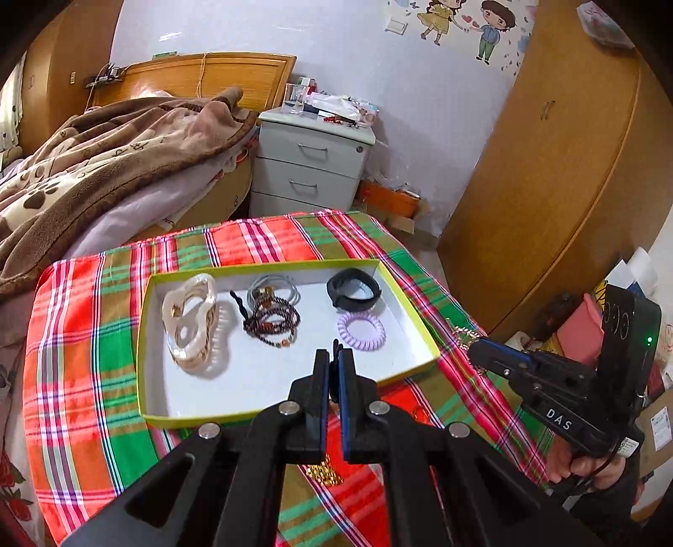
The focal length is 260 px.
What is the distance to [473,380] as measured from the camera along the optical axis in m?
0.27

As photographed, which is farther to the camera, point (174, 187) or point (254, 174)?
point (254, 174)

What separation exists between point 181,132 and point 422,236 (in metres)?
1.36

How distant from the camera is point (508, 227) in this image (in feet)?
2.68

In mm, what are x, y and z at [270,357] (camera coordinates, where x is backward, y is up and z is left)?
(-232, -63, 58)

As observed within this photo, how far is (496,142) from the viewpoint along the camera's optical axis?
0.93 m

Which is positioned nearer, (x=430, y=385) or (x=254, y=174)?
(x=430, y=385)

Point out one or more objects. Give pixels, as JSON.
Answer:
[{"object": "lilac spiral hair tie", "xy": [361, 330]}, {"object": "black fitness band", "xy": [353, 288]}]

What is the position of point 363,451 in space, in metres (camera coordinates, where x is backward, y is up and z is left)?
(-0.065, -0.048, -0.009)

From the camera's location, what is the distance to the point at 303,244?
0.35 meters

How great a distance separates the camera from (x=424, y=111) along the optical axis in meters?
1.00

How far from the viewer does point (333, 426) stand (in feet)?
0.66

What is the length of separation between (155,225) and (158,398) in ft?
1.52

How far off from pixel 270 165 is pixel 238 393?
835mm

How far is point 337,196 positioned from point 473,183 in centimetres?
78.3

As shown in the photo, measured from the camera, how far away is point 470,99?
0.91 m

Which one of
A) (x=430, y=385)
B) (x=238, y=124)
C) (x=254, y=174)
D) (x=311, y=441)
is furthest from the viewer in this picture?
(x=254, y=174)

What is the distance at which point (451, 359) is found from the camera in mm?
286
